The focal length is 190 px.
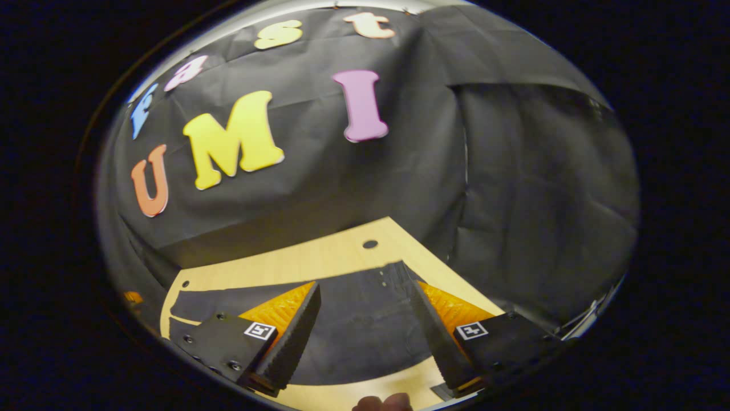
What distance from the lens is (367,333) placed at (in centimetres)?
28.4

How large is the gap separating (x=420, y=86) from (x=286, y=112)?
540 mm

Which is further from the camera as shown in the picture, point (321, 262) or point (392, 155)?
point (392, 155)

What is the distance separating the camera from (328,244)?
2.084 ft

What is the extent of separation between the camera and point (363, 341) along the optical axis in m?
0.266

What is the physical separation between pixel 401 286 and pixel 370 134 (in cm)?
53.6

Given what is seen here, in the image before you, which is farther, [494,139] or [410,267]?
[494,139]

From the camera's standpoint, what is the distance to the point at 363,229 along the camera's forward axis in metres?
0.698

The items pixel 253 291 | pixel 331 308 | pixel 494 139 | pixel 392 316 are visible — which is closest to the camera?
pixel 392 316

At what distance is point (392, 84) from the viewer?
53.1 cm

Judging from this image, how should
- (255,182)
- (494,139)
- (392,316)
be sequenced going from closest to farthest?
1. (392,316)
2. (255,182)
3. (494,139)

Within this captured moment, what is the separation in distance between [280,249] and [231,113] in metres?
0.592

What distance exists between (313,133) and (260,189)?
0.856 feet

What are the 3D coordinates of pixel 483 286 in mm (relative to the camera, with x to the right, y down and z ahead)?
(719, 530, 866)

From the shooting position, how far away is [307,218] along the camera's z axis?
0.626 m

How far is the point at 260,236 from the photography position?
58.3 centimetres

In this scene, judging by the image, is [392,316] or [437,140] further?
[437,140]

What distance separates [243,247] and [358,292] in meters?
0.492

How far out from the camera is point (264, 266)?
544 mm

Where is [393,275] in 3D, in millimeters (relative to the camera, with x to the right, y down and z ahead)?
(69, 187, 435)

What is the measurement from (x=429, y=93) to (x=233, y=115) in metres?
0.751

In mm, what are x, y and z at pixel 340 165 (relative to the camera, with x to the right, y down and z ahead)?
(-86, -167, 586)

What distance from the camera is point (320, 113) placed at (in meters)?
0.491
